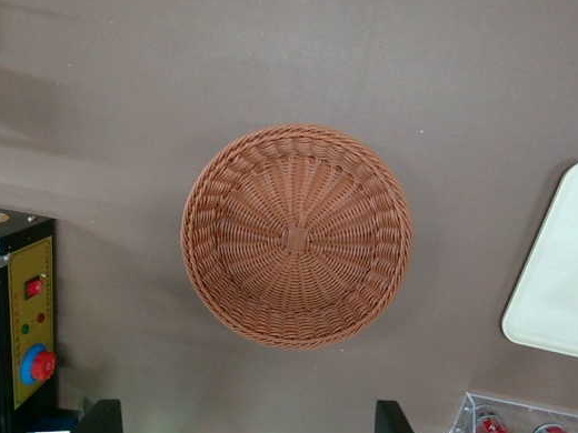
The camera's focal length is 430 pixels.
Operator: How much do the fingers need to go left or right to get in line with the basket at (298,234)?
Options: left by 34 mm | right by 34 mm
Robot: right by 34 mm
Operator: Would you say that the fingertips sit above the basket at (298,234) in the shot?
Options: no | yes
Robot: no
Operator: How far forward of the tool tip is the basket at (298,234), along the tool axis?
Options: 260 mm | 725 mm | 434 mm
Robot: 434 mm
